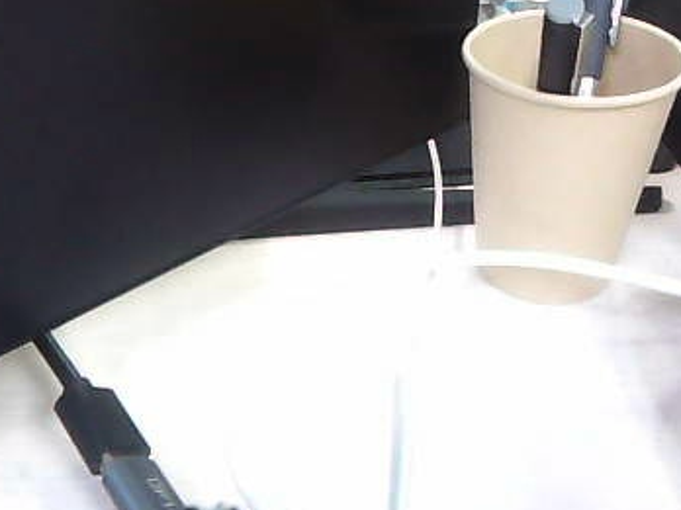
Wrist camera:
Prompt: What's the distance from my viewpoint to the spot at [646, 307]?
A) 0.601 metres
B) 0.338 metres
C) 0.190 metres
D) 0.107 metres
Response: B

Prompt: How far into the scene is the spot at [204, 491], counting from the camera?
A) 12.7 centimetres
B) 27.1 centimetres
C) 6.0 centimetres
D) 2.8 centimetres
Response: B

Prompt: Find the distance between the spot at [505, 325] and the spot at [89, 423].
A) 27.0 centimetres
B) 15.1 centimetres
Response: B

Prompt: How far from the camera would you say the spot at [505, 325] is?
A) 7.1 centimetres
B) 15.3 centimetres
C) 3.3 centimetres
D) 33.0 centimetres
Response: D

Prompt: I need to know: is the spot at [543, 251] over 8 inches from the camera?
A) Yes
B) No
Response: A

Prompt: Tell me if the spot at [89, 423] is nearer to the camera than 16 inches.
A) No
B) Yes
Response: B

